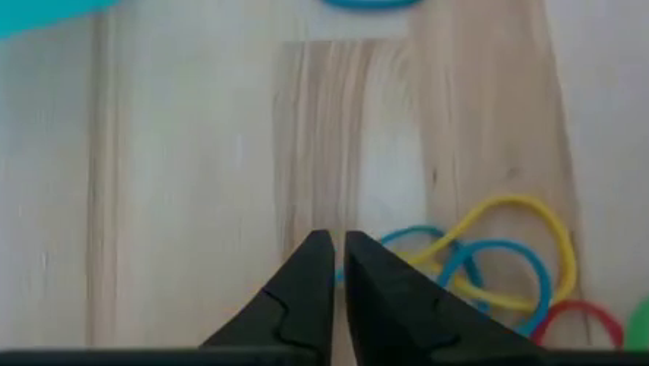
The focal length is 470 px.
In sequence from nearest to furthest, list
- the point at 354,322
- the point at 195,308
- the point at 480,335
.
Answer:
the point at 480,335 → the point at 354,322 → the point at 195,308

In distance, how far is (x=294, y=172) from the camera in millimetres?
140

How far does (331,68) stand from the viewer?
145 mm

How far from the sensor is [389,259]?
0.295 ft

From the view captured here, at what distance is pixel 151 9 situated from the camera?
14.8 cm

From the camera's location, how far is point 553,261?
137 millimetres

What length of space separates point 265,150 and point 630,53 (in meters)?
0.115

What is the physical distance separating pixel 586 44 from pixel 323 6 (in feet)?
0.267

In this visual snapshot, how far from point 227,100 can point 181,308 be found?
63 millimetres

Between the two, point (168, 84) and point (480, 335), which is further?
point (168, 84)

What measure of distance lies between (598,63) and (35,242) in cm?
17.8

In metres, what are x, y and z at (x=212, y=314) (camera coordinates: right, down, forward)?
(-0.032, 0.037, 0.134)

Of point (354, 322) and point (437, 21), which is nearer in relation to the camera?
point (354, 322)

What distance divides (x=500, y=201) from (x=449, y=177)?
0.051ft

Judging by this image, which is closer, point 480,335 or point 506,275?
point 480,335

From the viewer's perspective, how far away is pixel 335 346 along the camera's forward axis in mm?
133

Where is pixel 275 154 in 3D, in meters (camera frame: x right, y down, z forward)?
(-0.015, -0.009, 0.141)

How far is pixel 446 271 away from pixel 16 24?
152 millimetres

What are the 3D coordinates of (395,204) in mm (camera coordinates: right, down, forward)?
(20, 6, 139)

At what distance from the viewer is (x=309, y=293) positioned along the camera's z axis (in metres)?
0.074

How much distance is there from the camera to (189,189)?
0.456ft

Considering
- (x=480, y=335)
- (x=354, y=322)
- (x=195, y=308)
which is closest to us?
(x=480, y=335)

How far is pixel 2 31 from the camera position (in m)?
0.143
